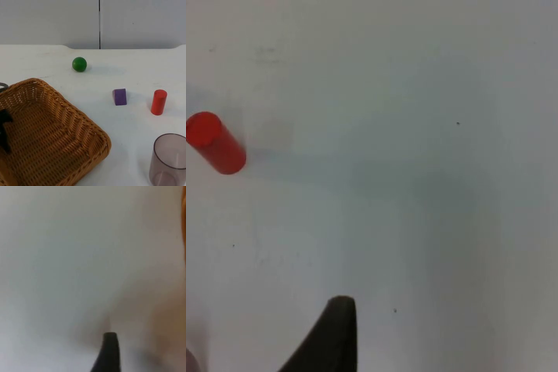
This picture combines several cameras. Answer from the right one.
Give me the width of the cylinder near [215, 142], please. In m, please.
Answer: 0.027 m
